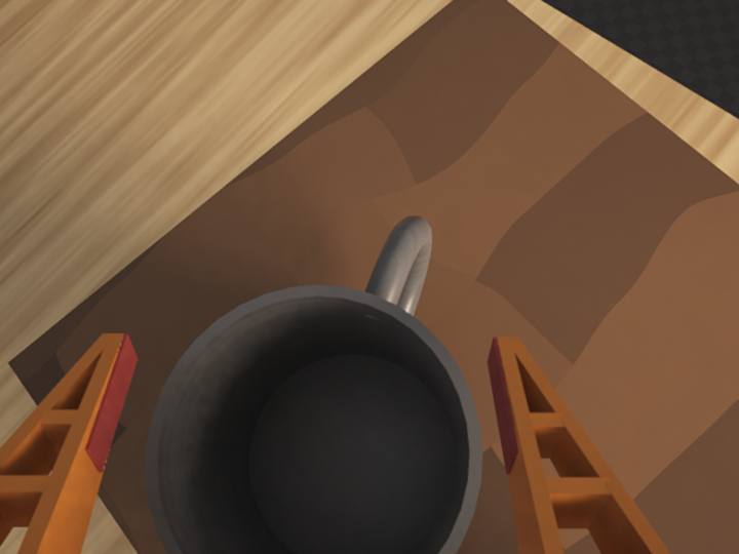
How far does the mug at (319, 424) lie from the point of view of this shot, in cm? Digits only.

23

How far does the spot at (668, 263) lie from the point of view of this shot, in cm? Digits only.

24

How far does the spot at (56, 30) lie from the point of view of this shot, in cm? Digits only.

30

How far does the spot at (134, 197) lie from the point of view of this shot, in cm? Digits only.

27

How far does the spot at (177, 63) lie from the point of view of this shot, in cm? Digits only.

29

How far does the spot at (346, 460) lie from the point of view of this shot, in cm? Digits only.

23

